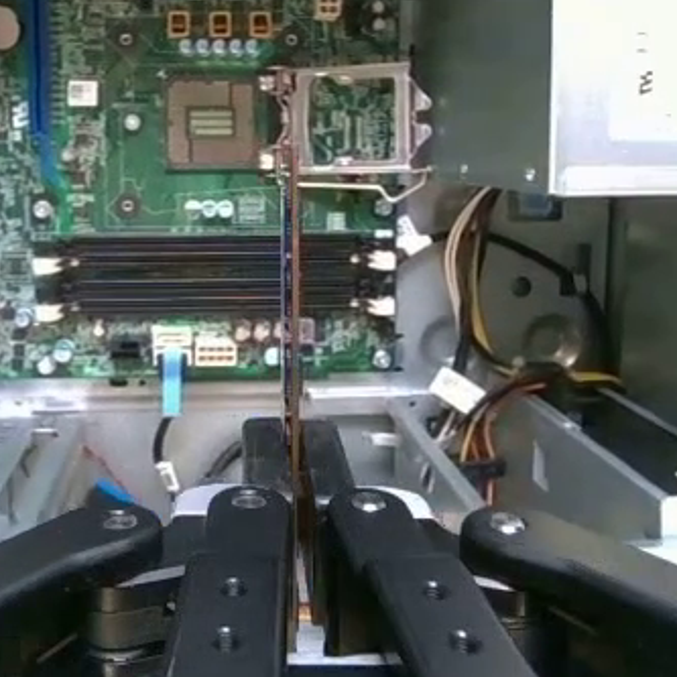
### How broad is the square chip located at (212, 110)? Answer in a sentence.
The span of the square chip located at (212, 110) from edge to edge is 0.039 meters.

### From the square chip located at (212, 110), how far is the motherboard located at (90, 39)? Answer in a sentence.
From the square chip located at (212, 110) to the motherboard located at (90, 39) it is 0.063 meters.

